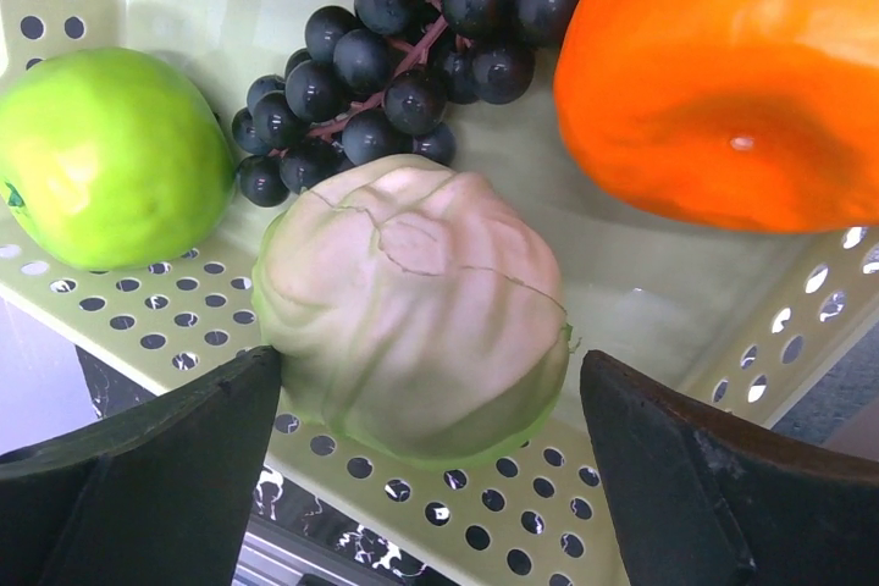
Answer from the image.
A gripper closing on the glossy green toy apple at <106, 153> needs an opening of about 3.0 inches.
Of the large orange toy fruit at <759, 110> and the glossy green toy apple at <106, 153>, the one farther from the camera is the glossy green toy apple.
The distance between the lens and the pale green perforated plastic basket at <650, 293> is 7.0 inches.
